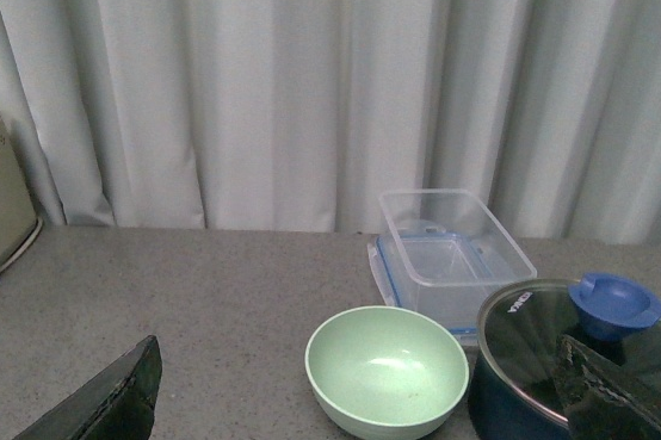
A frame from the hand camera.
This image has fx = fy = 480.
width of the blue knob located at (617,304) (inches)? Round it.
about 2 inches
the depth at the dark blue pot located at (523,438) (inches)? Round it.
about 13 inches
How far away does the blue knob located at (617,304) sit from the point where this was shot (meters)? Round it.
about 0.33 meters
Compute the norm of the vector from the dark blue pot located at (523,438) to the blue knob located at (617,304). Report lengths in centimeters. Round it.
about 12 centimeters
